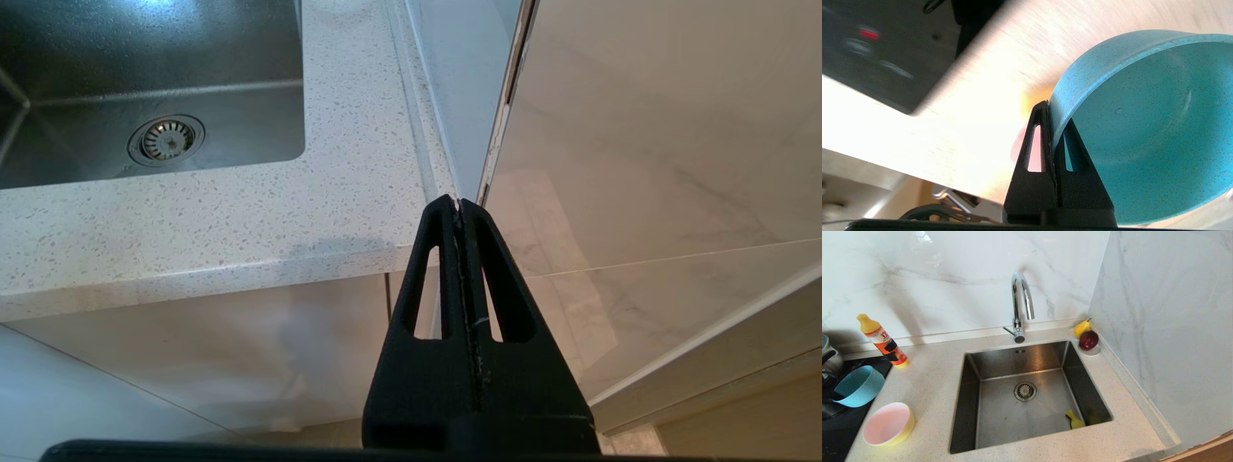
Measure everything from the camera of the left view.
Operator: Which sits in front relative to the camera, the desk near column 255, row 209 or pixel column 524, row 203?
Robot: Pixel column 524, row 203 is nearer.
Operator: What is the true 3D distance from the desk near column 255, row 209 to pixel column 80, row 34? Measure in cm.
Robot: They're about 52.6 cm apart.
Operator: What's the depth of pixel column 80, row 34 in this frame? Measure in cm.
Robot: It's roughly 62.6 cm from the lens.
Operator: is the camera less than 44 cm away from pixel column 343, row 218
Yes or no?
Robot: Yes.
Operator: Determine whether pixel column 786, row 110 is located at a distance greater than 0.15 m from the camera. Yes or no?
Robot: Yes.
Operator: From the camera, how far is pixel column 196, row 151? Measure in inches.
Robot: That's 25.6 in.
